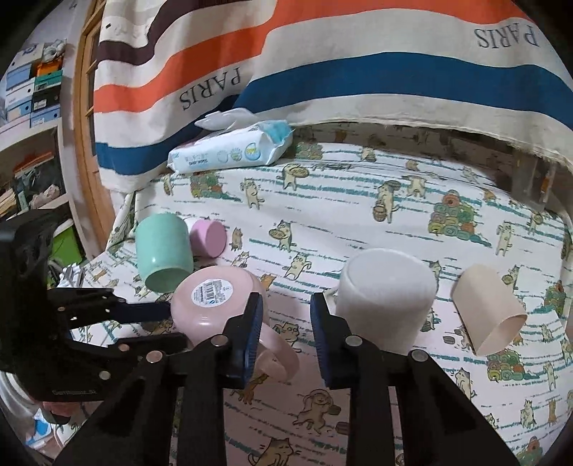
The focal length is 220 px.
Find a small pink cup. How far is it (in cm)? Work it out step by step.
Location: (207, 232)
Opposite edges: (208, 219), (208, 258)
Size in pixels = 258 - 219 = 39 px
Physical size ~ 6.7 cm
Distance from the camera = focal length * physical size / size in pixels = 220 * 6.7 / 39 = 37.8 cm
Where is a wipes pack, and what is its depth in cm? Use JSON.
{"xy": [233, 151], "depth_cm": 30.0}
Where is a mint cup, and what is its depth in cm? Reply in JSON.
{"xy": [160, 251], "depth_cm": 25.8}
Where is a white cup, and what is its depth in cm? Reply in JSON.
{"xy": [382, 294], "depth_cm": 12.8}
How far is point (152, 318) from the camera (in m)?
0.161
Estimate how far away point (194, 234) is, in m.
0.349
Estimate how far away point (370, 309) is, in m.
0.127
